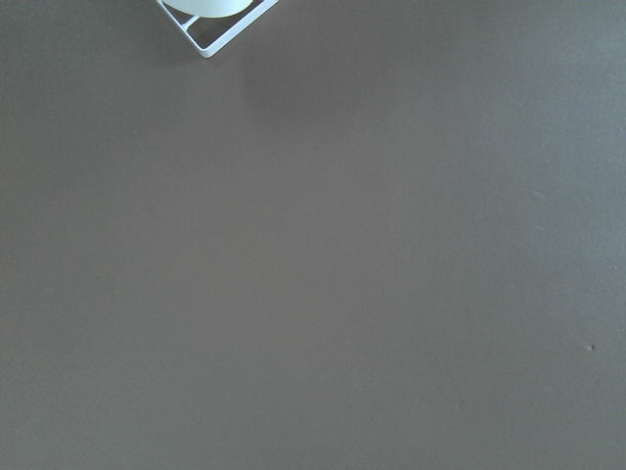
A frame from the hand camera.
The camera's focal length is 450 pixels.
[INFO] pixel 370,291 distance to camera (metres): 0.373
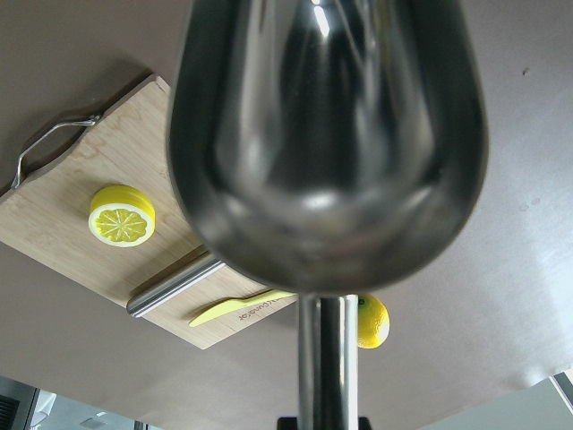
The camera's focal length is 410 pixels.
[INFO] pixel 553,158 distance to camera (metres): 0.474
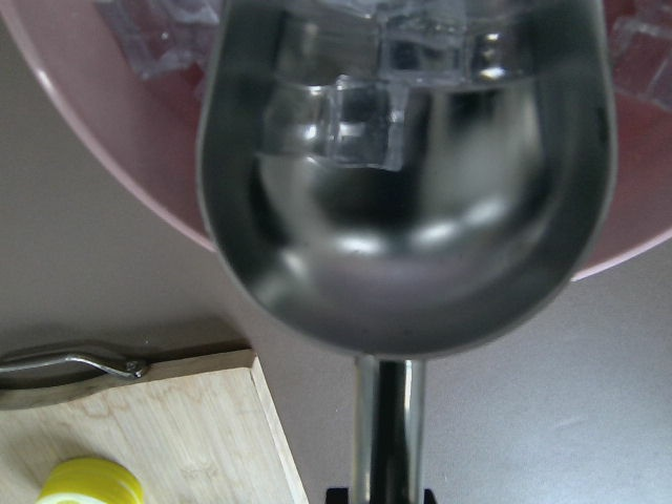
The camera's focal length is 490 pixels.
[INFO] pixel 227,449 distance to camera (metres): 0.280
